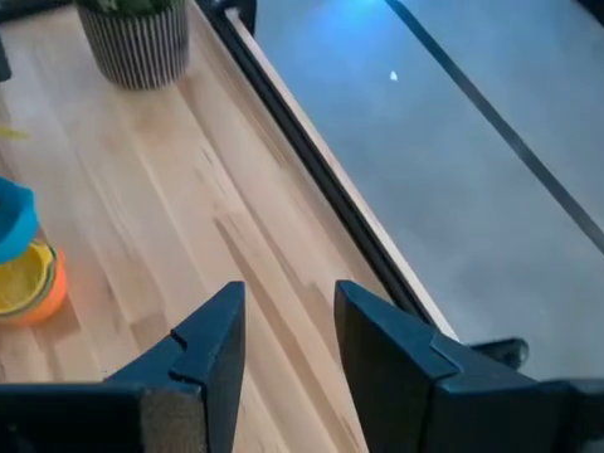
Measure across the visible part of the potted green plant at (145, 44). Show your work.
Physical span ≈ 12.0 cm
Edges: (89, 44), (188, 44)
Span in the image = 188 − 89 = 99 px
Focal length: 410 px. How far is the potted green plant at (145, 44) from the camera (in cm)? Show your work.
Distance = focal length × physical span / span in the image = 410 × 12.0 / 99 = 49.7 cm
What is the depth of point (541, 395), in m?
0.04
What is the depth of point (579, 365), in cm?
134.3
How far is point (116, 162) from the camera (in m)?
0.51
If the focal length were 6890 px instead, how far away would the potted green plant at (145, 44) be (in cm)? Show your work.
Distance = focal length × physical span / span in the image = 6890 × 12.0 / 99 = 835.2 cm
